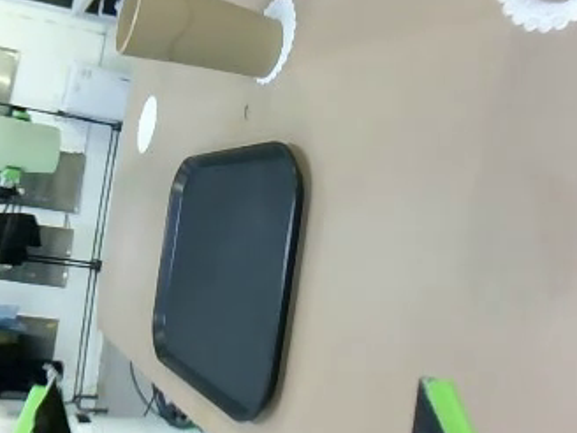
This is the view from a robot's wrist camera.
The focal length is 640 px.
A string stretched from the spot at [495, 352] to the spot at [474, 361] would measure 1.7 cm.
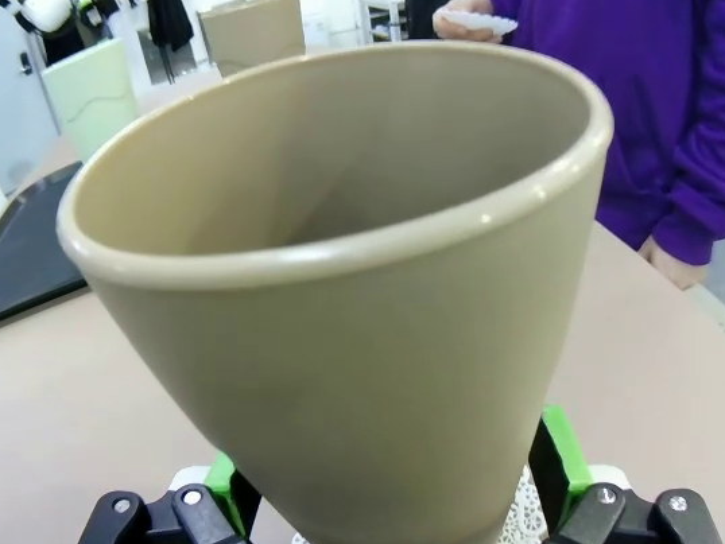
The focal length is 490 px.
A string stretched from the spot at [41, 303] to the spot at [183, 28] would measure 372.1 cm.
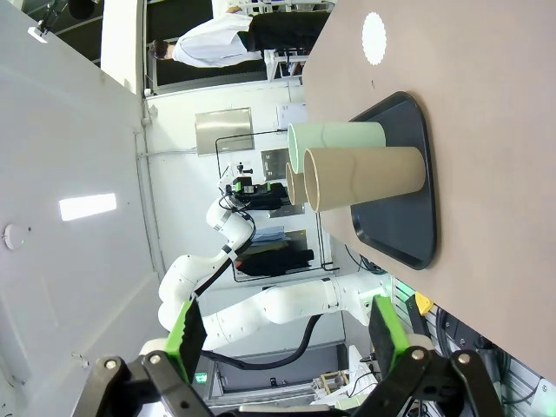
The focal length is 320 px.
A string stretched from the spot at [476, 127] to the spot at [212, 106] would measure 444.6 cm.
